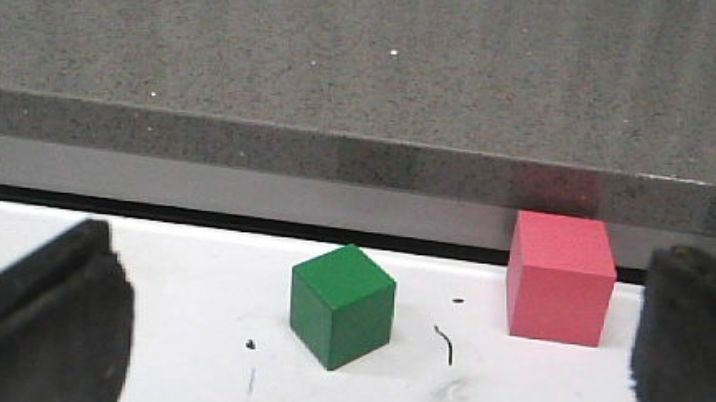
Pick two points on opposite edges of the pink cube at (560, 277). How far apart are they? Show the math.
Actual size ≈ 8.2 cm
Edge pixels: (552, 340), (568, 218)
Size in the image = sqrt((568 - 552)^2 + (340 - 218)^2) = 123 px
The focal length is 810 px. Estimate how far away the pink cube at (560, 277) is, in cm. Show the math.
Distance = focal length * actual size / size in the image = 810 * 8.2 / 123 = 54.0 cm
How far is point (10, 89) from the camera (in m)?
0.581
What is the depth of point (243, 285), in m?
0.560
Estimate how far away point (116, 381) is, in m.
0.101
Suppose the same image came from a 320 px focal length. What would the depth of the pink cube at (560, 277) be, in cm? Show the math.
Distance = focal length * actual size / size in the image = 320 * 8.2 / 123 = 21.3 cm
